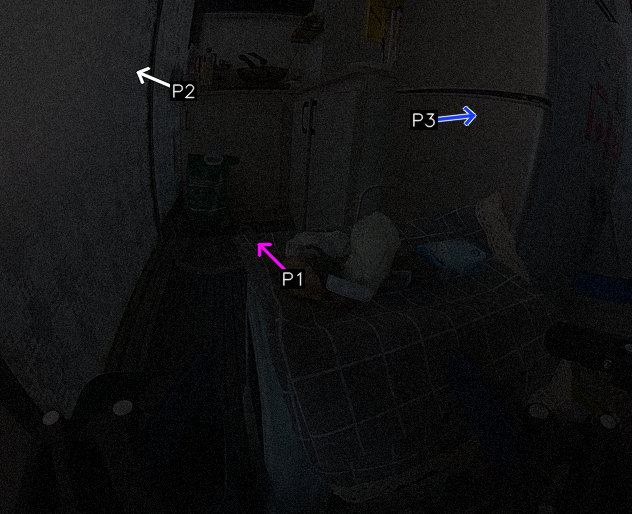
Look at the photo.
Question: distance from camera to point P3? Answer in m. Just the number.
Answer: 0.350

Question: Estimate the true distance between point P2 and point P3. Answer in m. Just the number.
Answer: 0.891

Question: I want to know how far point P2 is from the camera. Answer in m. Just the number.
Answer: 0.631

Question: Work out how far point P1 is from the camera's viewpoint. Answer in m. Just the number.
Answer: 0.290

